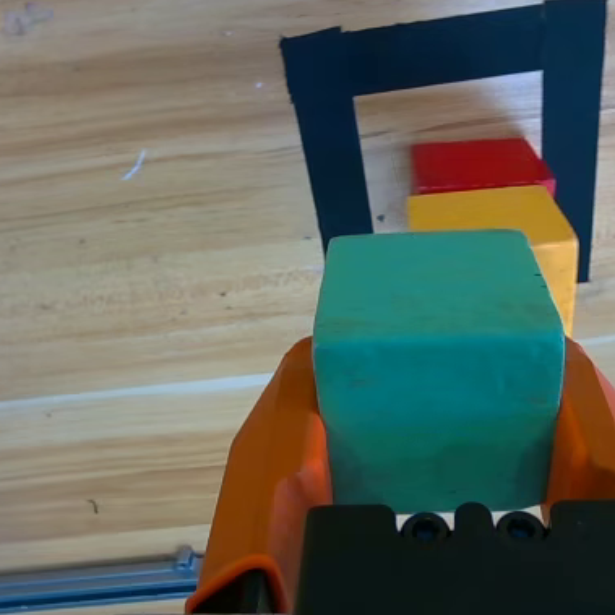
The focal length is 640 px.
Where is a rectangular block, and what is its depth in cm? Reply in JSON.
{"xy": [440, 331], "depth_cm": 10.3}
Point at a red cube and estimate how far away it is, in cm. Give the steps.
Location: (494, 163)
Endpoints: (412, 166), (546, 166)
Size in pixels = 546 - 412 = 134 px
True size ≈ 4.2 cm
Depth = focal length · true size / size in pixels = 640 · 4.2 / 134 = 20.1 cm
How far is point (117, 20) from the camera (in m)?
0.196
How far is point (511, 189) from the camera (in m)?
0.183
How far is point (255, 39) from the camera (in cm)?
20.0
